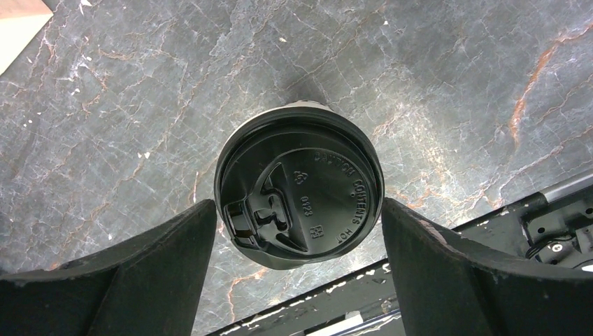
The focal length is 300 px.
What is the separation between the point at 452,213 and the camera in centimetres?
28.1

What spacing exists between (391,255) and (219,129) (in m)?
0.189

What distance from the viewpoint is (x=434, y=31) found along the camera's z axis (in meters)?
0.228

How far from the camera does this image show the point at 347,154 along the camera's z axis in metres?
0.141

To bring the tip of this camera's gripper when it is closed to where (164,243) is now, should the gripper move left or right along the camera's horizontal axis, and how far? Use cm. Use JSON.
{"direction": "left", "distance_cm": 4.0}

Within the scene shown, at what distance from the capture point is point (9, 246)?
13.07 inches

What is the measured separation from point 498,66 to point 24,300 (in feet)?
0.948

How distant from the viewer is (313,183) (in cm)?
14.4

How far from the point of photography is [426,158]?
0.264 meters

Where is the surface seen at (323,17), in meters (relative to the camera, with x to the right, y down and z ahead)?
(0.017, -0.116, 0.229)

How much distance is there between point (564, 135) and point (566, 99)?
3.1 centimetres

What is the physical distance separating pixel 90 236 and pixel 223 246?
0.476 ft

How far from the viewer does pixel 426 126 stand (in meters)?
0.253

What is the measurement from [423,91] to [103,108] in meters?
0.276

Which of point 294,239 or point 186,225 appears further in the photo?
point 294,239

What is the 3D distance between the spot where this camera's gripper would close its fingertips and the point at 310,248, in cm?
2.5

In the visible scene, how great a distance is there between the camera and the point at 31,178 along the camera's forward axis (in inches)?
11.77

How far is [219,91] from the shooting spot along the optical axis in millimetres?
255

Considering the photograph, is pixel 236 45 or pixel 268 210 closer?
pixel 268 210

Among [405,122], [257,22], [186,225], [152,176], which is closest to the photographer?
[186,225]

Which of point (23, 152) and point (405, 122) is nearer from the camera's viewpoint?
point (405, 122)

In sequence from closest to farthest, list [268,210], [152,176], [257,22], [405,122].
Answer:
[268,210], [257,22], [405,122], [152,176]

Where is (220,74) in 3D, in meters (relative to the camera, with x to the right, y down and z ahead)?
(-0.067, -0.078, 0.250)

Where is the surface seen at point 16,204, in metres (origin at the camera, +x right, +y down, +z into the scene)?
(-0.296, 0.037, 0.311)

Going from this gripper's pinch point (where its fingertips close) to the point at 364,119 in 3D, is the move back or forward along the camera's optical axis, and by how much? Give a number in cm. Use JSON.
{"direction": "forward", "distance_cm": 10.6}

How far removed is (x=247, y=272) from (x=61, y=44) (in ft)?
0.877

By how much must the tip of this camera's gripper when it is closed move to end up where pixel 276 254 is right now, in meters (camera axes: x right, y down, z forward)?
(-0.011, 0.026, 0.008)
